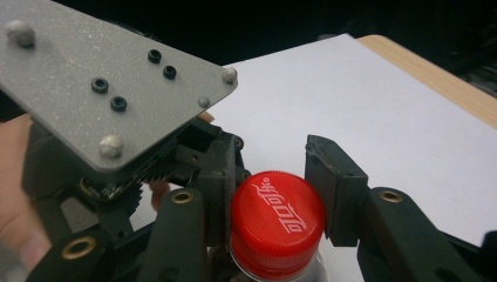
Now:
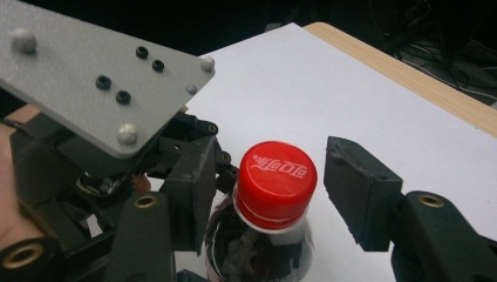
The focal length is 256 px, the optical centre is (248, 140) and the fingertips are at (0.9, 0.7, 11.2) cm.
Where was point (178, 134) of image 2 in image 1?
[198, 144]
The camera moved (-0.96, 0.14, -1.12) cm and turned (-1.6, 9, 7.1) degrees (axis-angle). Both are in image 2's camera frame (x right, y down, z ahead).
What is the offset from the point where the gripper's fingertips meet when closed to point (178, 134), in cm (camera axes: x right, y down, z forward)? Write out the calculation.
In image 1: (198, 144)
Lens distortion: small
Corrected for the turn = (198, 144) rotated by (1.6, -9, -7.1) degrees = (155, 146)
Shift in x = 155 - 178 = -23 px
Pixels from centre = 155 - 248 = -93 px
Depth = (focal length × move right - pixels from centre × move ahead) / shift = (256 × (-0.96) - (-93) × (-1.12)) / (-23) = (-245.76 - 104.16) / (-23) = -349.92 / (-23) = 15.2 cm
Right of the camera = (x - centre x) × depth / focal length = (178 - 248) × 15.2 / 256 = -4.2 cm
Down from the camera = (y - centre y) × depth / focal length = (134 - 140) × 15.2 / 256 = -0.4 cm
From the fingertips = (right, down, depth) - fingertips = (-4.2, -0.4, 15.2) - (0.9, 0.7, 11.2) = (-5.1, -1.1, 4.0) cm
Would closing now pinch that exact spot? no
